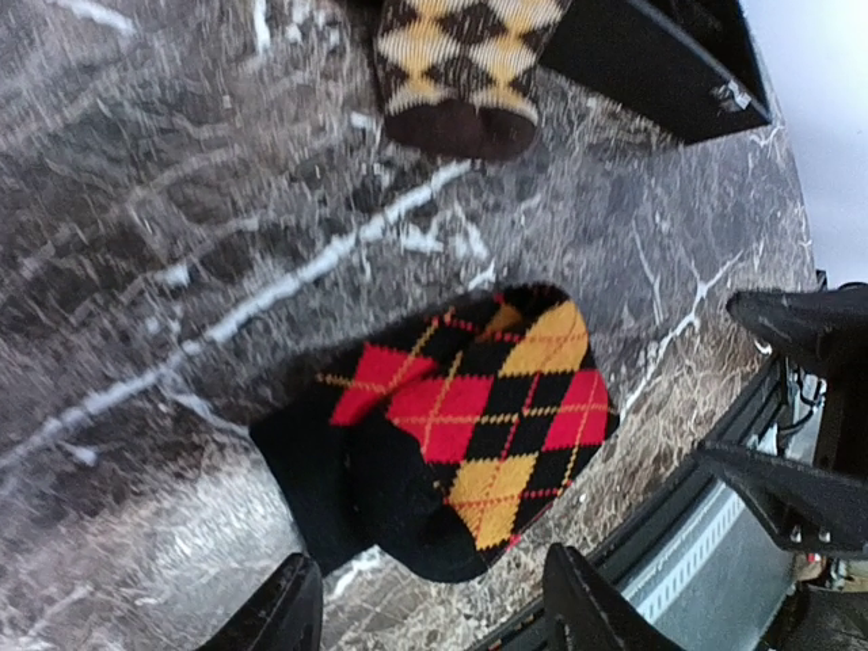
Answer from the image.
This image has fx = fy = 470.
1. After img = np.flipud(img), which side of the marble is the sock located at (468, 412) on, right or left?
right
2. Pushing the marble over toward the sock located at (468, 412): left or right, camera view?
right
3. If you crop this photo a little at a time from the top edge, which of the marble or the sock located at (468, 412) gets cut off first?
the marble
